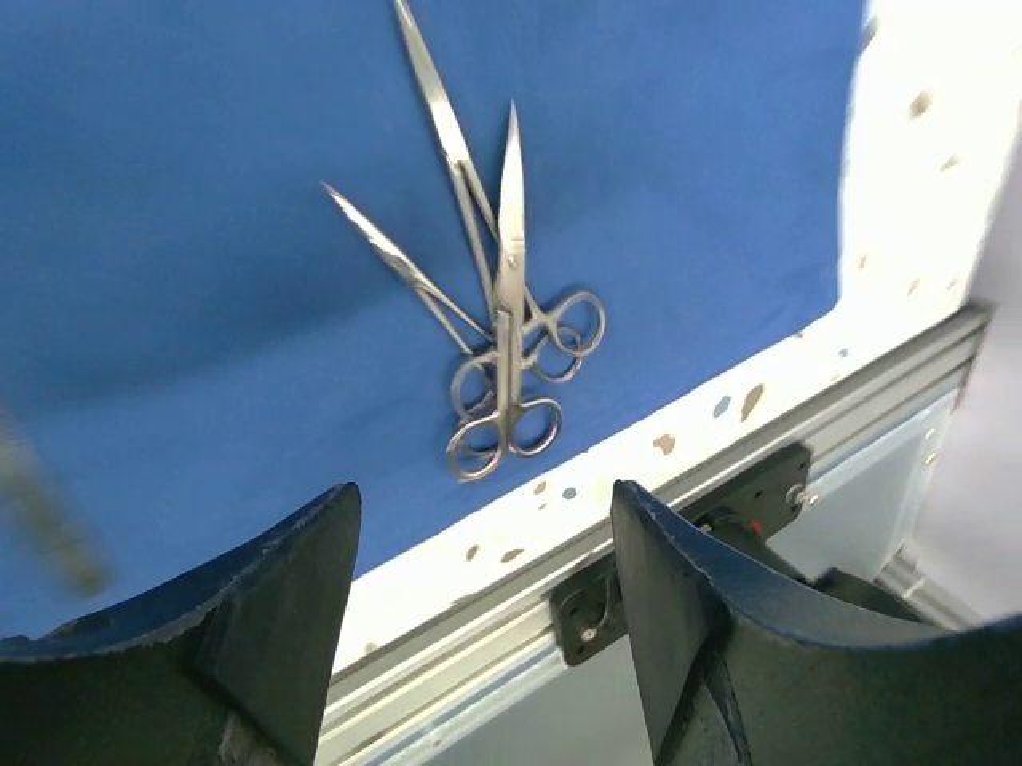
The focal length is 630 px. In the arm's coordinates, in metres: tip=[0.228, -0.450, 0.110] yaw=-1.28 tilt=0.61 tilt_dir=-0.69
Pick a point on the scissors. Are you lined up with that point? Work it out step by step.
Scissors: at (508, 343)
Spot straight below the gripper: (372, 355)
Gap right in the image ≈ 0.051 m
Gap up in the image ≈ -0.007 m
Image right, in the arm's axes = (cos(yaw), sin(yaw)) = (cos(-1.28), sin(-1.28)) = (0.287, -0.958)
Image up, in the arm's axes = (-sin(yaw), cos(yaw)) = (0.958, 0.287)
Move = gap right * image right + gap up * image up = 0.051 * (0.287, -0.958) + (-0.007) * (0.958, 0.287) = (0.008, -0.051) m
Goal = tip + move = (0.228, -0.450) + (0.008, -0.051) = (0.236, -0.501) m
Length of the move = sqrt(0.008^2 + (-0.051)^2) = 0.052 m
Lined up (within 0.02 m)? 0.052 >= 0.02, so no
